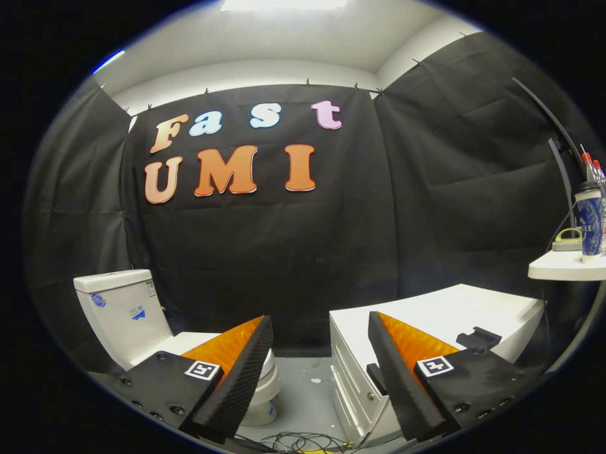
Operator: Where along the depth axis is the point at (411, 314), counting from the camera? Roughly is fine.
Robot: 45 cm
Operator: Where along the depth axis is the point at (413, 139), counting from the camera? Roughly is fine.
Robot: 102 cm
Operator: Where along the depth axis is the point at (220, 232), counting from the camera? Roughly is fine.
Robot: 121 cm
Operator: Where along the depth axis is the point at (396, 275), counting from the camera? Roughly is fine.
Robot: 121 cm
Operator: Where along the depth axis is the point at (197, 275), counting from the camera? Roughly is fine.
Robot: 121 cm
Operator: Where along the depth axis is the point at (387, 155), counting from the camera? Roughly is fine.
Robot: 123 cm
